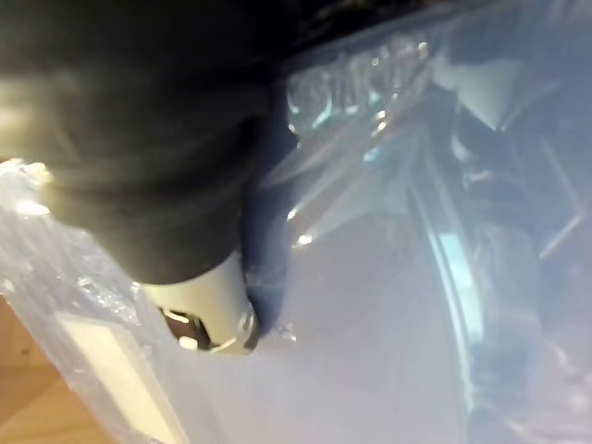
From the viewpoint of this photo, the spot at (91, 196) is 0.054 metres away.
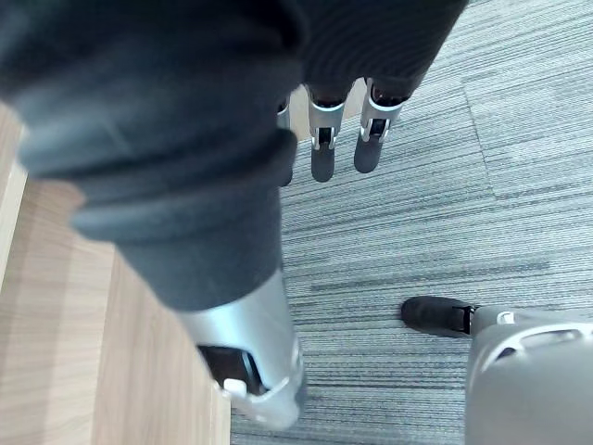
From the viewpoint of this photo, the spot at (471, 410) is 0.187 metres away.
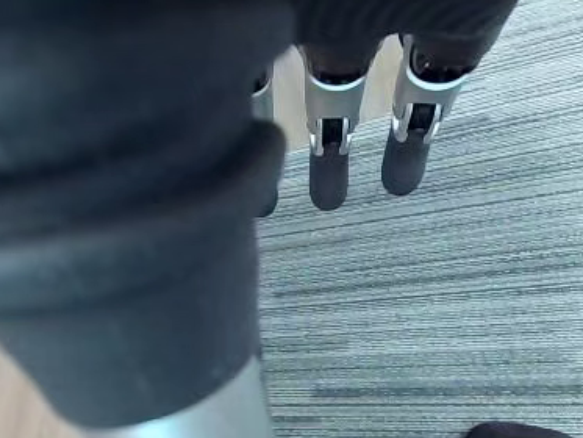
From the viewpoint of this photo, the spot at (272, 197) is 0.069 metres away.
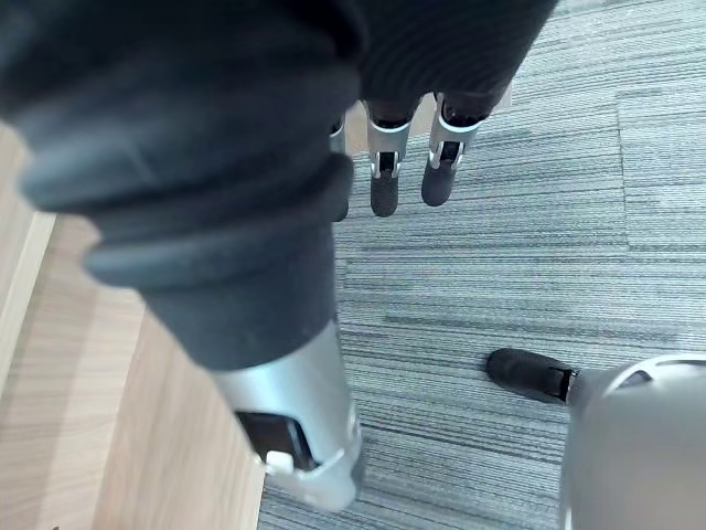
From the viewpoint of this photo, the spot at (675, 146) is 0.509 metres away.
